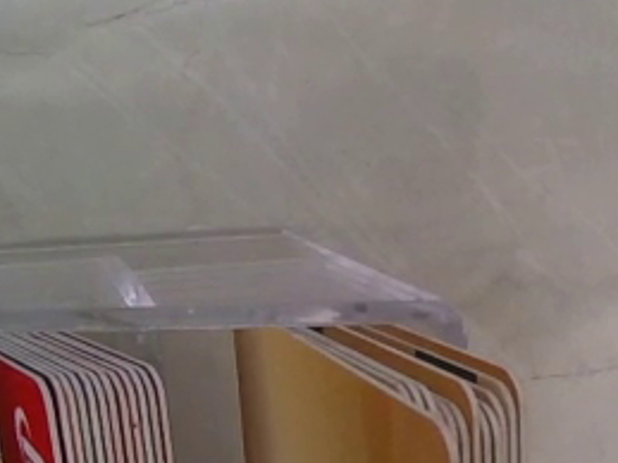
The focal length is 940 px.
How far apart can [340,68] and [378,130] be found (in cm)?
1.1

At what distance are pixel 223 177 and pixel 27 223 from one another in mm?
33

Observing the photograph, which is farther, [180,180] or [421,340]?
[180,180]

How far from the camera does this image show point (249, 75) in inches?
6.19

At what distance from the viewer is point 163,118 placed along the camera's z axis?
15.9cm

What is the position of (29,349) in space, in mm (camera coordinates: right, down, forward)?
(-31, 14, 111)

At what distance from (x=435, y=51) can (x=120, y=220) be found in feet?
0.19

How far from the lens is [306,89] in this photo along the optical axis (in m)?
0.16

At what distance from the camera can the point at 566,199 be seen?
155mm

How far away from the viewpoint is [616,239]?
6.09 inches

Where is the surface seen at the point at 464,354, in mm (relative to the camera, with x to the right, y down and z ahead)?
(16, 12, 92)

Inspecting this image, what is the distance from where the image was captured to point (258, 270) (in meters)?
0.14

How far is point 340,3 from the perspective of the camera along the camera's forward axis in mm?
155

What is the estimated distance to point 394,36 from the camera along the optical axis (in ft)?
0.51

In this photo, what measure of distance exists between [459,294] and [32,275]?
67 millimetres

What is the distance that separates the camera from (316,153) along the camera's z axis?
0.16 meters

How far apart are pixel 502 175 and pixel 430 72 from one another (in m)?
0.02

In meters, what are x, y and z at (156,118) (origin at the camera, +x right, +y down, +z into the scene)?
(-0.024, -0.018, 0.159)

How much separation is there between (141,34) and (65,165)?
0.02 m

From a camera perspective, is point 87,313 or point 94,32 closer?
point 87,313
